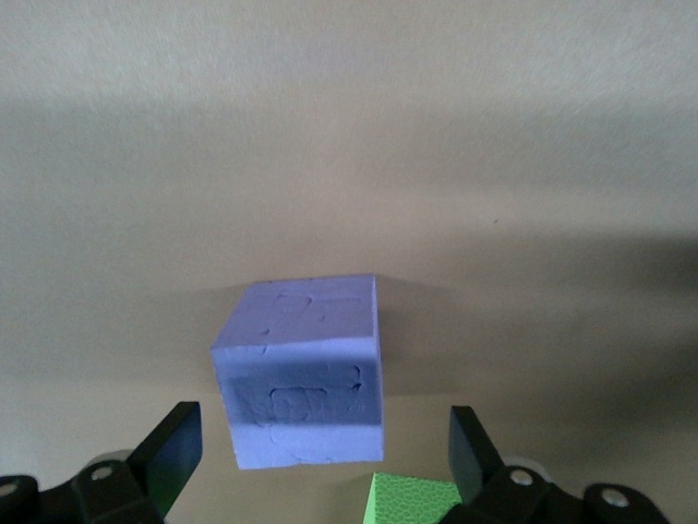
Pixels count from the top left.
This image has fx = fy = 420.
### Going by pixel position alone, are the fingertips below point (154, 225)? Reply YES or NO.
YES

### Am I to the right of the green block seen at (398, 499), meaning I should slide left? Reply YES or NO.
NO

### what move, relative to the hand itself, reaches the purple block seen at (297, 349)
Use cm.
1.0 to the left / 3.3 up / 0.7 back

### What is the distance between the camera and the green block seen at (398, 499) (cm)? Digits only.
23.8

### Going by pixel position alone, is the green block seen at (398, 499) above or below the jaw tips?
below

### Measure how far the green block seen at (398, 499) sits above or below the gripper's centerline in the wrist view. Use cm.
7.6 down

